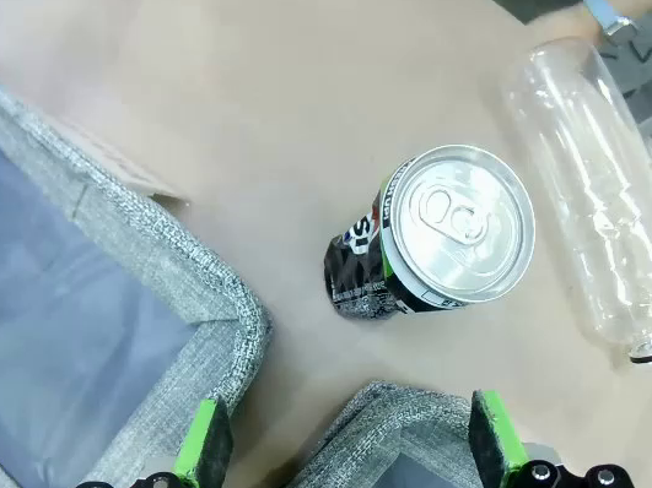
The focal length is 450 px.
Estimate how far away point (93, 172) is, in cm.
14.9
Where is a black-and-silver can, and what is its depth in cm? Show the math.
Pixel: (442, 240)
Edge pixels: (417, 156), (437, 309)
Apparent size = sqrt((437 - 417)^2 + (309 - 156)^2) = 154 px
Real size: about 5.0 cm
Depth = focal length * real size / apparent size = 450 * 5.0 / 154 = 14.6 cm
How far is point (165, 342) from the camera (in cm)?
23.6
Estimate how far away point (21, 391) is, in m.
0.219
